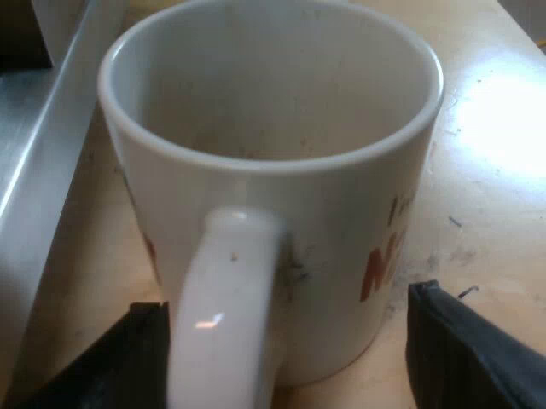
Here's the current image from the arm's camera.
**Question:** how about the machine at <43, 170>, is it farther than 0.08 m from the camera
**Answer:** Yes

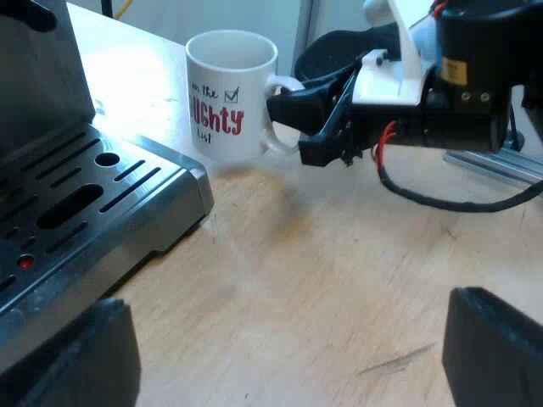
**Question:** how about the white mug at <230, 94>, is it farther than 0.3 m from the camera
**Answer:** Yes

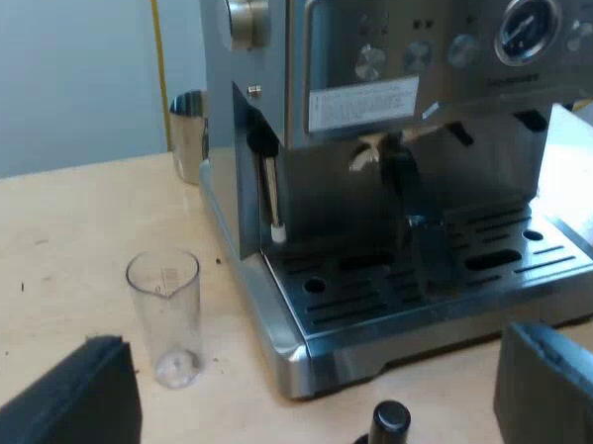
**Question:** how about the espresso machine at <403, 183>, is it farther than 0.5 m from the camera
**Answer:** No

